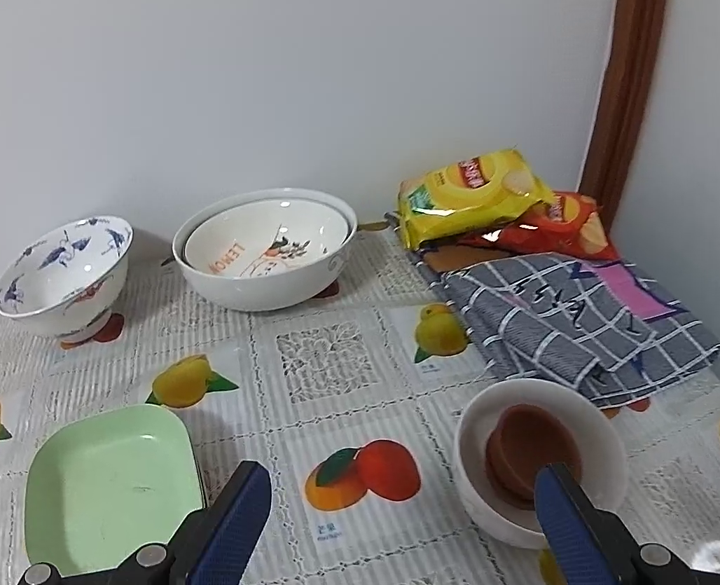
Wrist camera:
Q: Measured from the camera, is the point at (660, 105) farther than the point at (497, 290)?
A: yes
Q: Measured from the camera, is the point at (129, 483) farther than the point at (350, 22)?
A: no
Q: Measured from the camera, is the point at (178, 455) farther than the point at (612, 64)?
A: no
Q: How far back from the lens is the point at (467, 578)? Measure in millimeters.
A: 227 millimetres
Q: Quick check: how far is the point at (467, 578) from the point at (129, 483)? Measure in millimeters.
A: 249 millimetres
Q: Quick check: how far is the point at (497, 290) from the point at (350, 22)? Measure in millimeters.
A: 356 millimetres
